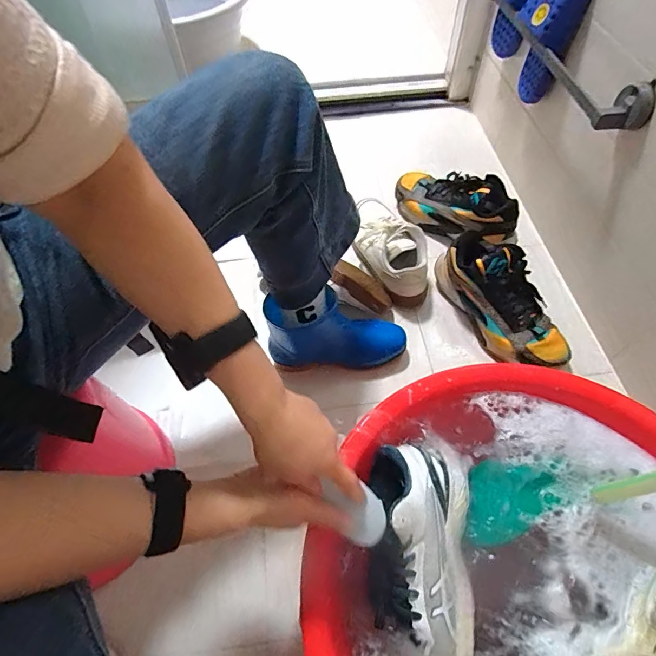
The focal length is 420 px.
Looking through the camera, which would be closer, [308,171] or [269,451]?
[269,451]

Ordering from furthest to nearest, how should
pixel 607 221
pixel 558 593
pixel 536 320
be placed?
pixel 607 221, pixel 536 320, pixel 558 593

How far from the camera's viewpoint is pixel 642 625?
1.445 feet

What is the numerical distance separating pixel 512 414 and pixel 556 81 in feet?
2.111

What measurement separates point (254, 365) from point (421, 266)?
1.709 ft

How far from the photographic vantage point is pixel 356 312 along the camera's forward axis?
785 millimetres

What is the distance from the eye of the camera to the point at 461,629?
0.439 m

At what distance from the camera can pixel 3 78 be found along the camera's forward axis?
19.9 centimetres

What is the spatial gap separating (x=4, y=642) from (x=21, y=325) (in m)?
0.213

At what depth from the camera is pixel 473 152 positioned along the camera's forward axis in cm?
120.7

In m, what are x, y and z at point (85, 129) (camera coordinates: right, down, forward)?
(-0.137, -0.112, 0.237)

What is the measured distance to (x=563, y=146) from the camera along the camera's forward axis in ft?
2.975

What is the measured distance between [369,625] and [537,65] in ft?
3.213

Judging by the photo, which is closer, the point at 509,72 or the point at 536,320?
the point at 536,320

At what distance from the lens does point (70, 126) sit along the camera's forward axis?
0.755 feet

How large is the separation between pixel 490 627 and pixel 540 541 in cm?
10.9

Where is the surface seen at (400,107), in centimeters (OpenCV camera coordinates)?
(21.9, -66.6, 127.4)

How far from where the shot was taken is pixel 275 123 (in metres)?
0.438

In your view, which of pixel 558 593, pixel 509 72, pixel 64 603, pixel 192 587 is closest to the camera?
pixel 64 603

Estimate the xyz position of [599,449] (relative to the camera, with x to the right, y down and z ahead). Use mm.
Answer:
(338, 151, 525)

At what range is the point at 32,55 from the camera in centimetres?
20.8

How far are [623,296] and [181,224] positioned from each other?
0.804 metres

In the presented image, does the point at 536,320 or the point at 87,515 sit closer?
the point at 87,515
